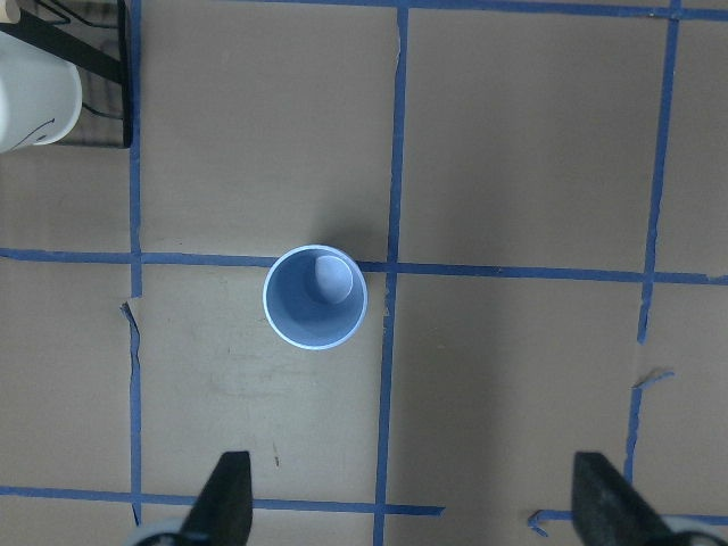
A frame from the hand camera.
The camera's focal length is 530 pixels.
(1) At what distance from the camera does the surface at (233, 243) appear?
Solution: 19.5 in
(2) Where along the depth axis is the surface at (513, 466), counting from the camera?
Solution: 20.3 in
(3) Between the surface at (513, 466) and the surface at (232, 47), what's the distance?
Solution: 18.7 in
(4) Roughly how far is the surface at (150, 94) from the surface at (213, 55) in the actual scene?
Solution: 2.7 in
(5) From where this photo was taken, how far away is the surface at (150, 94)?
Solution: 19.0 in
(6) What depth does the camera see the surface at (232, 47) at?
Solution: 18.8 in
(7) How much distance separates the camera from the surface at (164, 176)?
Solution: 19.3 in
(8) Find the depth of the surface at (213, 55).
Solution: 18.8 in
